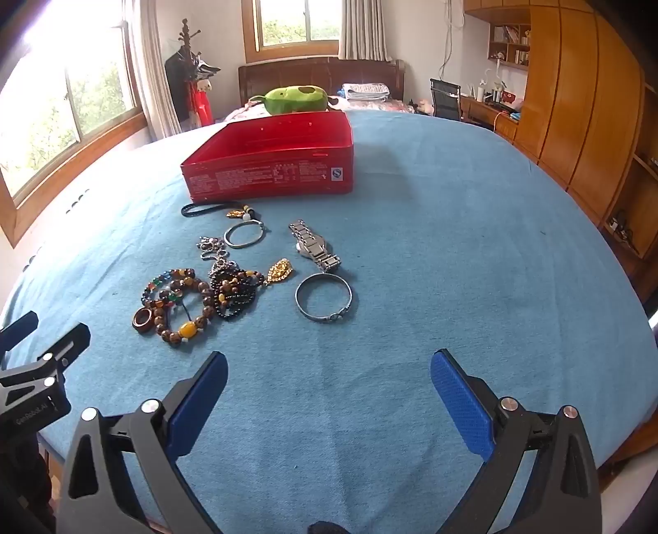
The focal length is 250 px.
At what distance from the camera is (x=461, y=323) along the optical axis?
0.636 ft

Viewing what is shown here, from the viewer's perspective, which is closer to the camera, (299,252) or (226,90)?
(299,252)

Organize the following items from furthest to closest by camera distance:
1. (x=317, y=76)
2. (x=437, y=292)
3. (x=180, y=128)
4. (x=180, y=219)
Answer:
(x=317, y=76) > (x=180, y=128) > (x=180, y=219) > (x=437, y=292)

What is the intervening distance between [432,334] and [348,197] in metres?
0.21

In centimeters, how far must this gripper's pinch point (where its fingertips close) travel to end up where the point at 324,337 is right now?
6.3

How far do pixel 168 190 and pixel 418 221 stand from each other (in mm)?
434

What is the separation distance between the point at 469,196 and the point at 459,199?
0.03 m

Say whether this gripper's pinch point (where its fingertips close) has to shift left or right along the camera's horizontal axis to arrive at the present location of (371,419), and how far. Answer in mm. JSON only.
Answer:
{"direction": "right", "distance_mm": 28}

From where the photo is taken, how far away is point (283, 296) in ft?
0.72

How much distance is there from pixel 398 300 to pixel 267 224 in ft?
0.59

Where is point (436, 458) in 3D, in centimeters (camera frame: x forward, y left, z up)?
(12.6, -7.1, -11.8)

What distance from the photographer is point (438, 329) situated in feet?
0.63

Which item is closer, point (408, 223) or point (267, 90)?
point (408, 223)

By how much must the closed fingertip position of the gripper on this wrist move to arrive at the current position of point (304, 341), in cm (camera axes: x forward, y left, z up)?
(6.0, 1.9, -1.0)

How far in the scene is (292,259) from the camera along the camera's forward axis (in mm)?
250

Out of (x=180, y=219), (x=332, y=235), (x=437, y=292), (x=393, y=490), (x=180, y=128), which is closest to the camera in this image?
(x=393, y=490)

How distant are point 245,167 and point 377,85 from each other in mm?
2508

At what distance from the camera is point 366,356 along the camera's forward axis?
0.18 metres

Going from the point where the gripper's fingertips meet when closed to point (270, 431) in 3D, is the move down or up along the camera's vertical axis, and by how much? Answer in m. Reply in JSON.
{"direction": "down", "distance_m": 0.064}

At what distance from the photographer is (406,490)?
113 mm

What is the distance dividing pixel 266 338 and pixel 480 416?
0.16 m

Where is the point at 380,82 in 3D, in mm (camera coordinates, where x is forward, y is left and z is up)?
(2096, -570, 2157)

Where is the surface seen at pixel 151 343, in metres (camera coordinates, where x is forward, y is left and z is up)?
(0.186, 0.162, -0.058)

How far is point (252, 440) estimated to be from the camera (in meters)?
0.14

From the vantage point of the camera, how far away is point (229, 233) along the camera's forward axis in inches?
11.14

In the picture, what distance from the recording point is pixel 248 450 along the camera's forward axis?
0.13 m

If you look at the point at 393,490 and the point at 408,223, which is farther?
the point at 408,223
